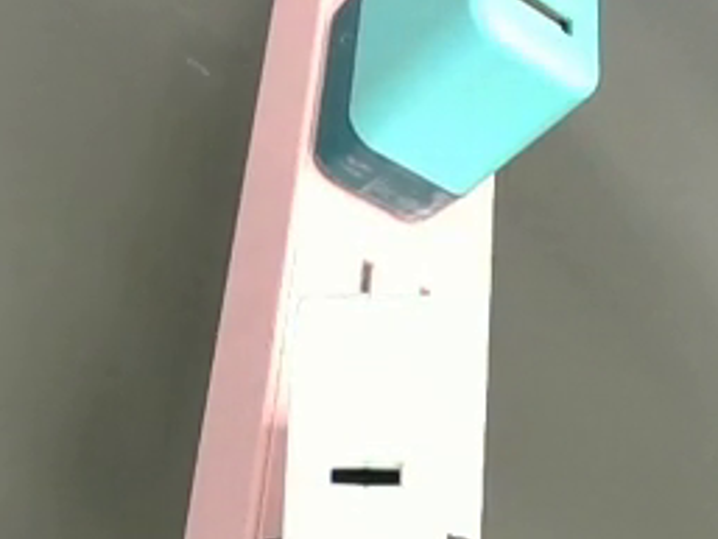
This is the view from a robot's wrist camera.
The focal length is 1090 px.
Pixel (381, 93) — depth? Give it in meters. Roughly is fine. -> 0.18 m
What depth would a depth sensor at the camera report for pixel (311, 280)? Give it in meters. Roughly is fine. -> 0.18 m
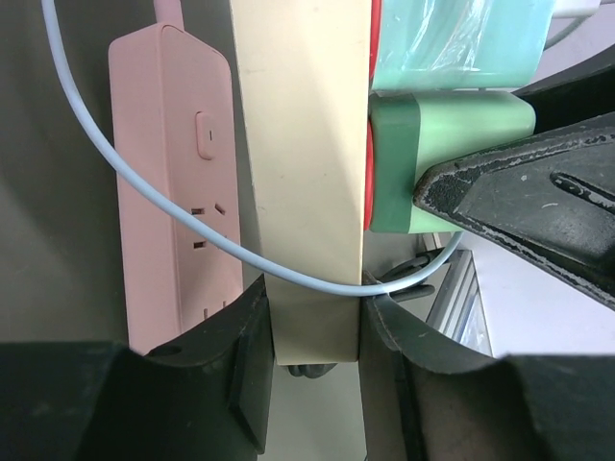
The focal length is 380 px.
Pixel (67, 369) — depth? Give it in meters. Roughly is fine. -> 0.03 m
What depth would a depth sensor at the camera report for pixel (383, 139)? Give it in meters. Roughly is fine. -> 0.10 m
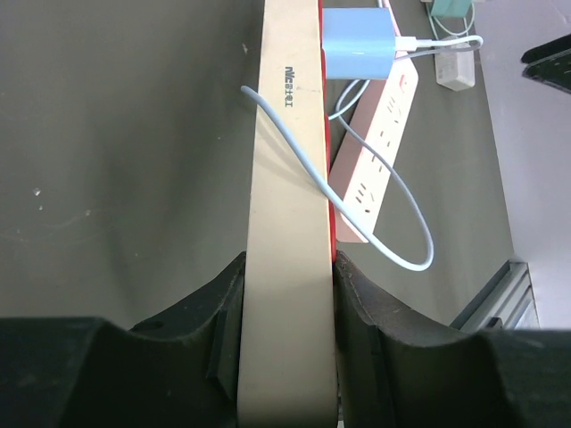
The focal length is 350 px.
Pixel (329, 323) — depth? Give it in meters. Roughly is fine. -> 0.10 m
What depth would a depth sensor at the camera report for pixel (144, 272)? Give it in meters. Roughly is fine. -> 0.18 m
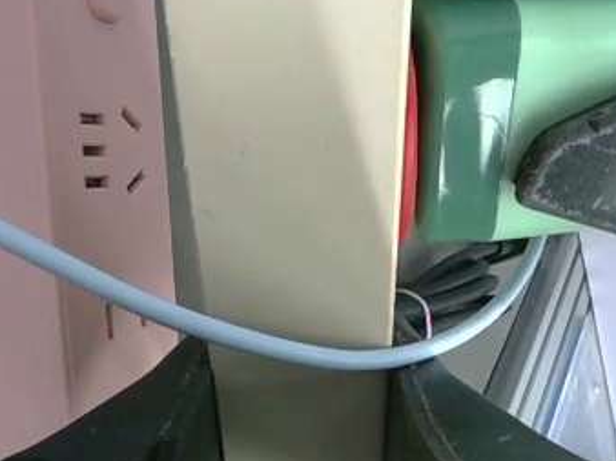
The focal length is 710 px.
Pixel (248, 243) — depth? Give it in meters. Roughly is fine. -> 0.10 m
What depth would a depth sensor at the camera report for pixel (310, 10)? Give it in meters. Roughly is fine. -> 0.09 m
